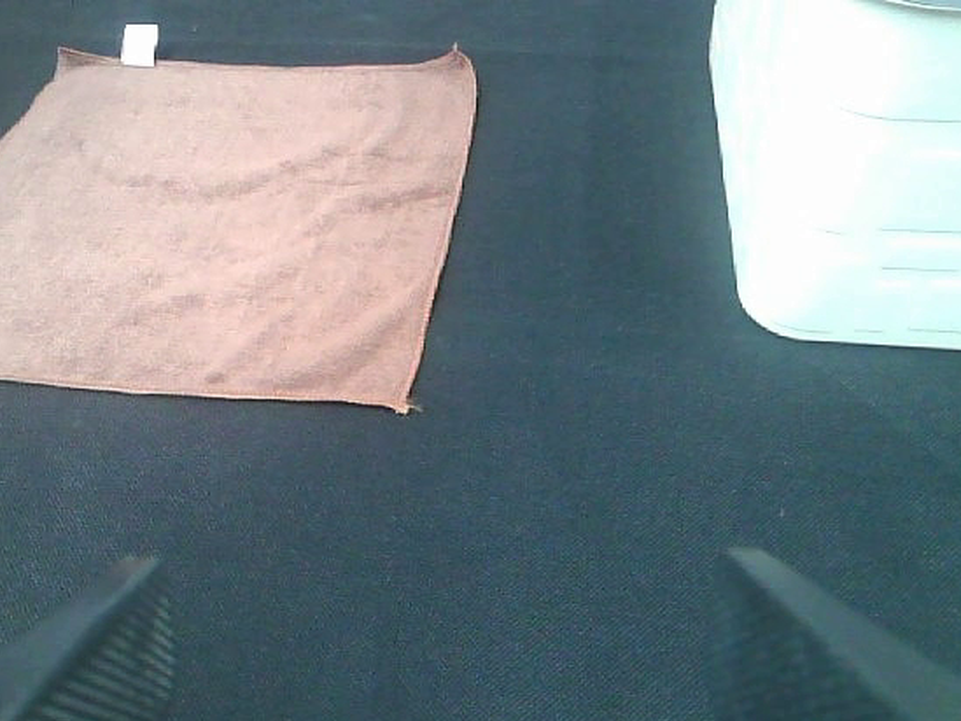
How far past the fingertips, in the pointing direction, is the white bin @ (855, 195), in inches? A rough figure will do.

11

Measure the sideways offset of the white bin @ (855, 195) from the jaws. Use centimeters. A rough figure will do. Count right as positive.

19

